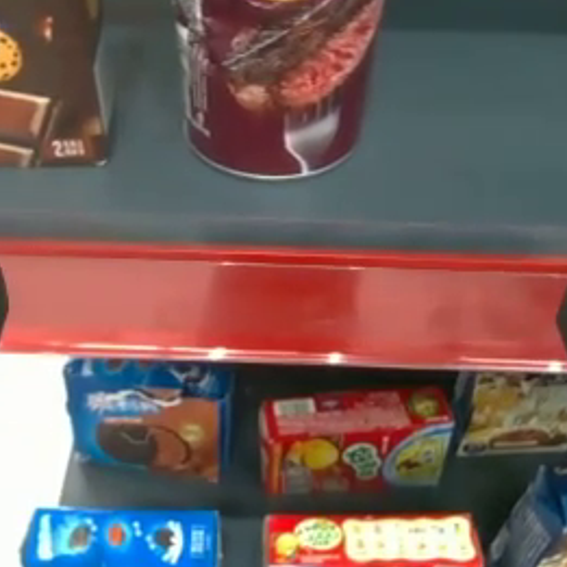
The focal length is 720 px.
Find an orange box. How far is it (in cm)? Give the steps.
Location: (348, 563)
Edge pixels: (266, 563), (481, 563)
Size in the image = 481 - 266 = 215 px
Real size ≈ 15.0 cm
Depth = focal length * real size / size in the image = 720 * 15.0 / 215 = 50.2 cm
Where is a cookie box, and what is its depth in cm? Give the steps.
Location: (118, 563)
Edge pixels: (24, 563), (218, 563)
Size in the image = 218 - 24 = 194 px
Real size ≈ 13.5 cm
Depth = focal length * real size / size in the image = 720 * 13.5 / 194 = 50.1 cm
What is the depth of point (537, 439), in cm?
62.7
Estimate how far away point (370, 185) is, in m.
0.254
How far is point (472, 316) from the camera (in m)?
0.230
